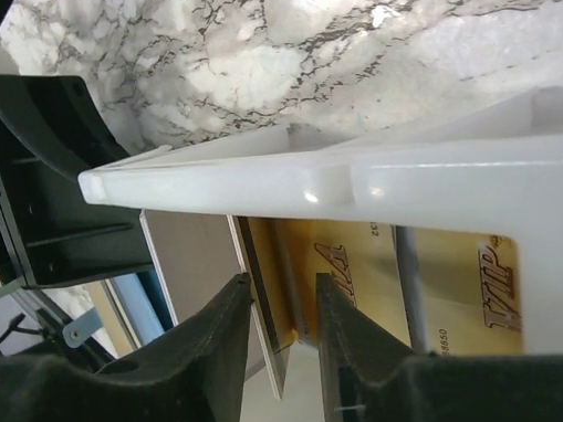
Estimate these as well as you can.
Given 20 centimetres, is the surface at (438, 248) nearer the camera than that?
yes
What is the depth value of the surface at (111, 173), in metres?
Depth: 0.141 metres.
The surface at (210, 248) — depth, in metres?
Estimated at 0.183 metres.
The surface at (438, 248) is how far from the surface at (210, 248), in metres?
0.093 metres or so.
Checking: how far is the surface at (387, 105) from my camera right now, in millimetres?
Maybe 143 millimetres.
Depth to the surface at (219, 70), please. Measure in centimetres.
Depth: 19.9 centimetres.
